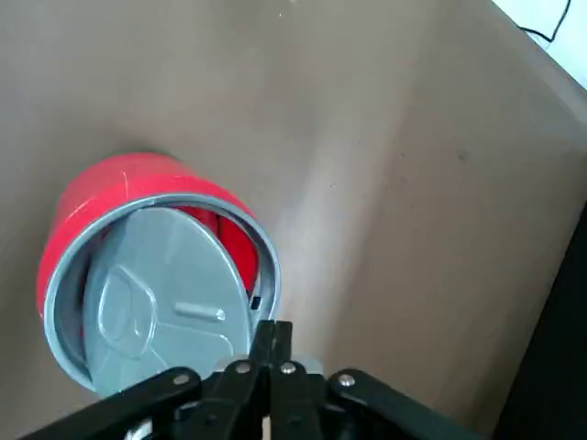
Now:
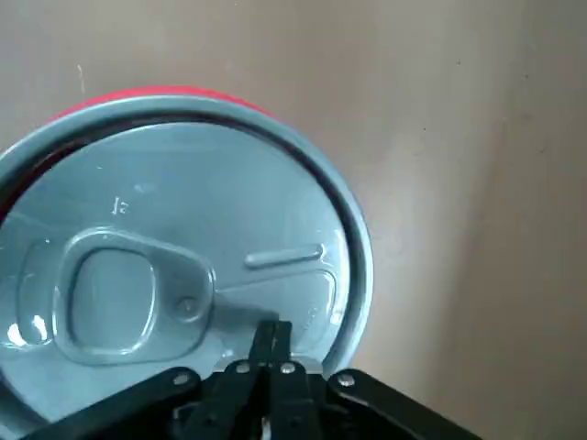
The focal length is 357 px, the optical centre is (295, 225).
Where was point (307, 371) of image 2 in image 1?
on the gripper
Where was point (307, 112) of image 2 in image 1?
[247, 167]
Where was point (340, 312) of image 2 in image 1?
[260, 312]
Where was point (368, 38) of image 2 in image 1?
[295, 119]
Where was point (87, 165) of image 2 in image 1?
[132, 226]
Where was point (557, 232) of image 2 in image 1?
[417, 264]
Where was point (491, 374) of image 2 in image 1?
[365, 367]
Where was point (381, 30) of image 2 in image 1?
[305, 115]
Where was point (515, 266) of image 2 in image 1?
[387, 287]
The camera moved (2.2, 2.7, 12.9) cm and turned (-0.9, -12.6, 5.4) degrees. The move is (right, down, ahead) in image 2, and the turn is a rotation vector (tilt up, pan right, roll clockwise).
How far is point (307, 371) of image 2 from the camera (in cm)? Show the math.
Same point in image 1: it moves with the camera, so can't triangulate
Depth ≈ 11.0 cm
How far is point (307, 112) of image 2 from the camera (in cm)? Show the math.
Same point in image 1: (247, 167)
Lens distortion: small
Without the rotation = (247, 167) rotated by (0.9, 12.6, -5.4) degrees = (320, 163)
Shift in y = 163 − 112 = 51 px
Pixels from centre = 163 − 225 = -62 px
Depth = (focal length × move down − pixels from centre × move ahead) / shift = (357 × 2.7 − (-62) × 12.9) / 51 = (963.9 − (-799.8)) / 51 = 1763.7 / 51 = 34.6 cm
